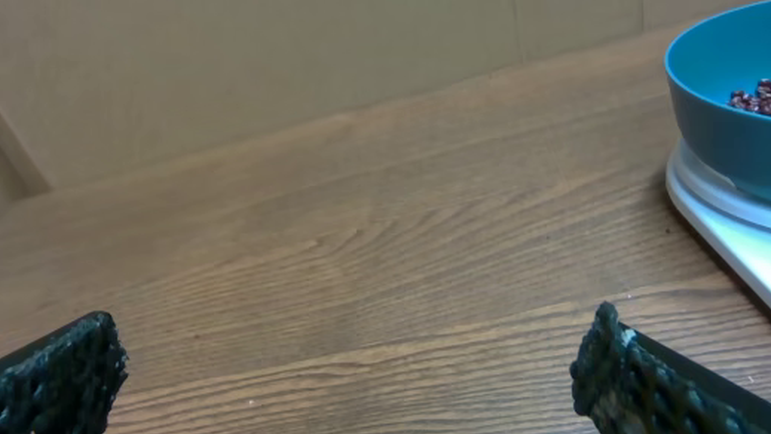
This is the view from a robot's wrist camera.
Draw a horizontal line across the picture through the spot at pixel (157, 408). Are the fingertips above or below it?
above
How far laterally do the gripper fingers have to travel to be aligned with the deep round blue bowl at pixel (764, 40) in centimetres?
26.9 cm to the right
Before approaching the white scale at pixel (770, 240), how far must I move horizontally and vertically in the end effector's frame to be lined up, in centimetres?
22.2 cm to the right, then 7.5 cm down
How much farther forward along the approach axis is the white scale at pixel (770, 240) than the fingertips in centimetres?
about 14.4 cm
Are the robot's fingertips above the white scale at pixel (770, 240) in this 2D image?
no
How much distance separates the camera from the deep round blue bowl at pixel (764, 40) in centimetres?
about 31.6 cm
